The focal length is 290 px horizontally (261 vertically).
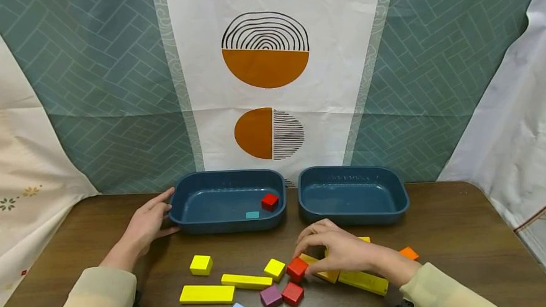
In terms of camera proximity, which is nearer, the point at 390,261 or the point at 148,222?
the point at 390,261

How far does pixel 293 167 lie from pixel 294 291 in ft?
1.022

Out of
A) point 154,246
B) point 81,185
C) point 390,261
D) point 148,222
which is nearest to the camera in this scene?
point 390,261

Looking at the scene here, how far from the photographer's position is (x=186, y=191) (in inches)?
29.18

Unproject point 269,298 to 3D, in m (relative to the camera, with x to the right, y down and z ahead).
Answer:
(-0.006, 0.274, 0.490)

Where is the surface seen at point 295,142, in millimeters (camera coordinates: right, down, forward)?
(52, -29, 666)

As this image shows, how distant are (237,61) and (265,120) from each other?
14.4cm

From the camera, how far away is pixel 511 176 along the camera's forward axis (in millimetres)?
598

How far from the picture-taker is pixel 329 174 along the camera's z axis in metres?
0.721

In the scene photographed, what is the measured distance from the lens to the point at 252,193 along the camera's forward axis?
726 millimetres

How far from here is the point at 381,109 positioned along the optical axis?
60.1 centimetres

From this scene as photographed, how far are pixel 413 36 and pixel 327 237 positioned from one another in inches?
16.54

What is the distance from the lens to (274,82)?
0.575m

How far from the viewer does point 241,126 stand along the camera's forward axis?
64.5 cm

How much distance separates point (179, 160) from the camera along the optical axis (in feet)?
2.309

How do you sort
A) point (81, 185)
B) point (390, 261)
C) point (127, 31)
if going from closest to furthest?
point (390, 261)
point (127, 31)
point (81, 185)

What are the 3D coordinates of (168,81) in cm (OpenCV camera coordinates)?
(-18.3, -13.9, 55.2)

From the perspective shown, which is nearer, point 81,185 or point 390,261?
point 390,261

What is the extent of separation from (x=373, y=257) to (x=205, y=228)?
0.360 meters

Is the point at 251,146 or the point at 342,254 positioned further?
the point at 251,146

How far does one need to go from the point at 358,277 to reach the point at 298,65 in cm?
45.3

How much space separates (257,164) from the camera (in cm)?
70.9

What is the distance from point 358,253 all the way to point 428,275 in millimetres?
108
